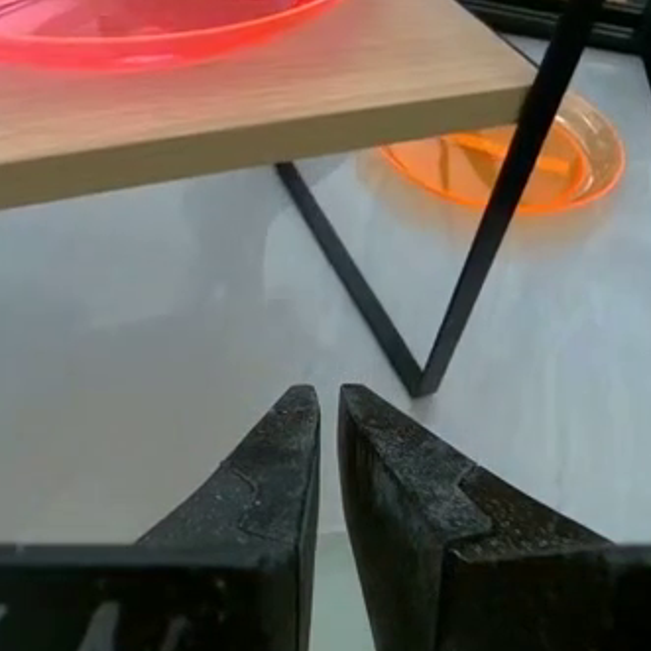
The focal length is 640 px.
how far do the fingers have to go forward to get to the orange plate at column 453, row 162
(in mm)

Around 302 mm to go.

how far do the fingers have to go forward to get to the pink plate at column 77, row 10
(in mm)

Around 93 mm to go.

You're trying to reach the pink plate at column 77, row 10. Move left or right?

Easy: left.

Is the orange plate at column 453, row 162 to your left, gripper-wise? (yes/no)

no

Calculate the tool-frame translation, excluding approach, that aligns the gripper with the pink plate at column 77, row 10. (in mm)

Shift 64 mm to the left and 74 mm up.

